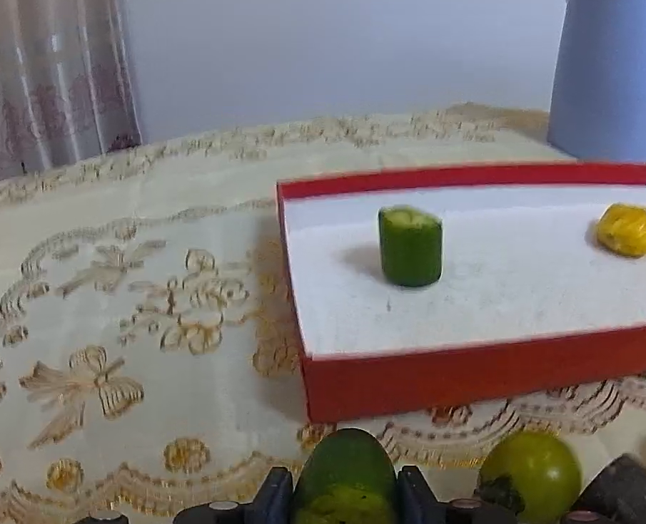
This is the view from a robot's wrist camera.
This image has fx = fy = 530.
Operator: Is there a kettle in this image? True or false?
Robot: false
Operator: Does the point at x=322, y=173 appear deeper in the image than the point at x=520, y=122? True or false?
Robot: false
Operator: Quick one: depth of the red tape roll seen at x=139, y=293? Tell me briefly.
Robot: I can't spot any red tape roll.
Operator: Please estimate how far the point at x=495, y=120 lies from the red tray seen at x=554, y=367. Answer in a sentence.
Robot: Taking depth into account, the point at x=495, y=120 and the red tray seen at x=554, y=367 are 18.5 inches apart.
